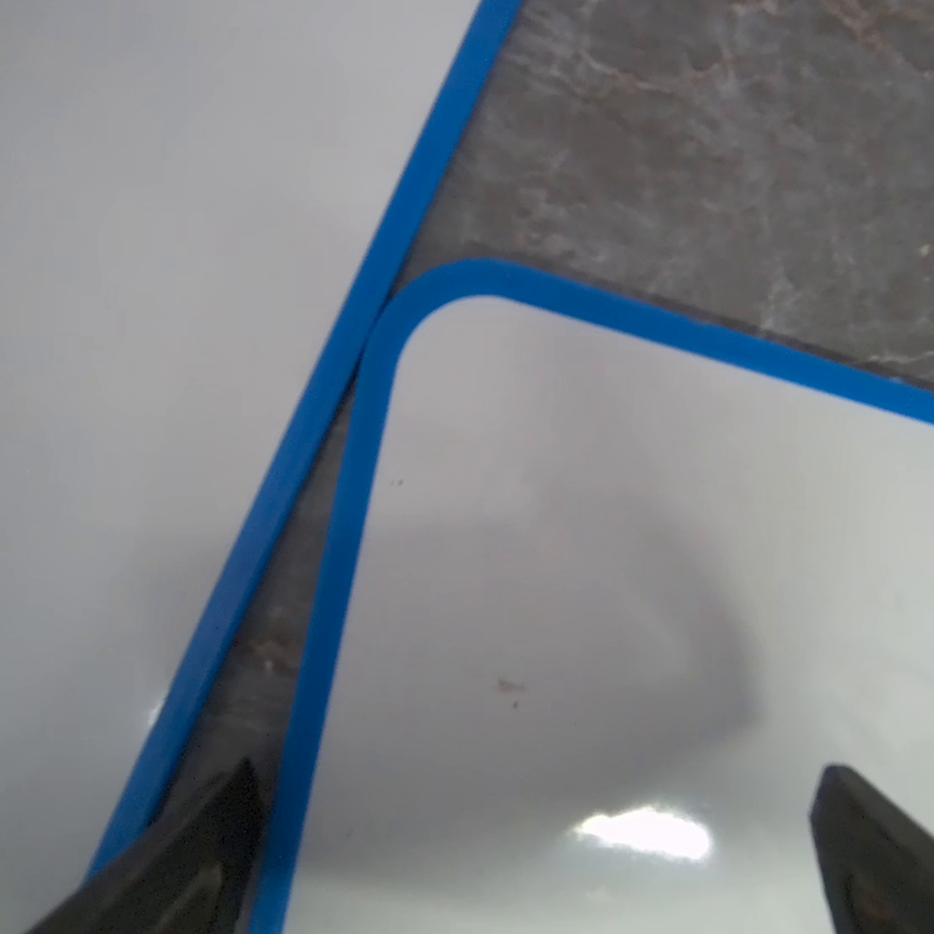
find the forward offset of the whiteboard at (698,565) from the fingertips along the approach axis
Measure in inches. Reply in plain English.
About 1.1 inches.
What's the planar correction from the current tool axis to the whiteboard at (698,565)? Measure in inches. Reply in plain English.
Roughly 1.4 inches right and 1.0 inches up.
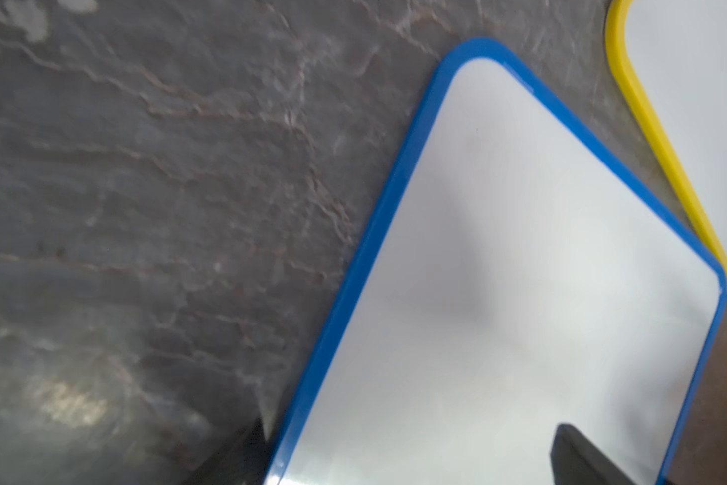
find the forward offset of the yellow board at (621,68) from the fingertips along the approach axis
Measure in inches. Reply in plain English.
About 3.7 inches.
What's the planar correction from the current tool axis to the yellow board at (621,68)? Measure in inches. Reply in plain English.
Roughly 3.6 inches right and 3.6 inches up.
